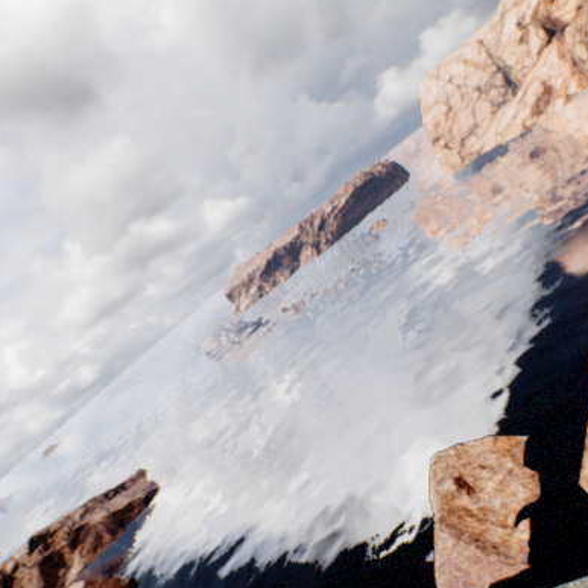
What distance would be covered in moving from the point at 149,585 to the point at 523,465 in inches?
2005

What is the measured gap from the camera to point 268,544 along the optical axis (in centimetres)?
4900

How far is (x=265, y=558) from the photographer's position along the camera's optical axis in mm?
47236

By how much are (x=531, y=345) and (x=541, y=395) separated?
8586 millimetres

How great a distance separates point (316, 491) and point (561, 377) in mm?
27983

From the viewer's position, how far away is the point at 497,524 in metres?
30.6

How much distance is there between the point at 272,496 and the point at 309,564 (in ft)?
54.0

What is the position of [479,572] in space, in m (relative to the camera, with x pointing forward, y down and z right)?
(28.39, 18.12, 12.05)

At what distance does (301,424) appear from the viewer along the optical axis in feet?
230

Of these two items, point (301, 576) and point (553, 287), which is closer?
point (301, 576)

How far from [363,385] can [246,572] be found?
29.0 m

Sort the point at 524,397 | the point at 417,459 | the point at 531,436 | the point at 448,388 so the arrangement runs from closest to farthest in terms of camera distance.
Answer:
the point at 531,436, the point at 524,397, the point at 417,459, the point at 448,388

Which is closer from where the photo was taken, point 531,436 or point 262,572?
point 531,436

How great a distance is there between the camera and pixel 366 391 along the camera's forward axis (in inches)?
2529

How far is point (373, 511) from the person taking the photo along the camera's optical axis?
41.7 m

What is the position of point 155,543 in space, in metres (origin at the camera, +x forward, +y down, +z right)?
(70.35, 37.69, -20.57)

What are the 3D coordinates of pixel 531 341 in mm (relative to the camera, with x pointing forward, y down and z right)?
(47309, 4994, 24242)

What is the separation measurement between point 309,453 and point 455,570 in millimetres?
32448

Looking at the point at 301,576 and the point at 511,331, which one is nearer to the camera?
the point at 301,576

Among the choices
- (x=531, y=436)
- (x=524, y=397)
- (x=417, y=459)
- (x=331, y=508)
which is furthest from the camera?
(x=331, y=508)

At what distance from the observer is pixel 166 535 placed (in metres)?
70.0

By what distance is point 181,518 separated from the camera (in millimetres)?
71425

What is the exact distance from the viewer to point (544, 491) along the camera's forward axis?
101 ft
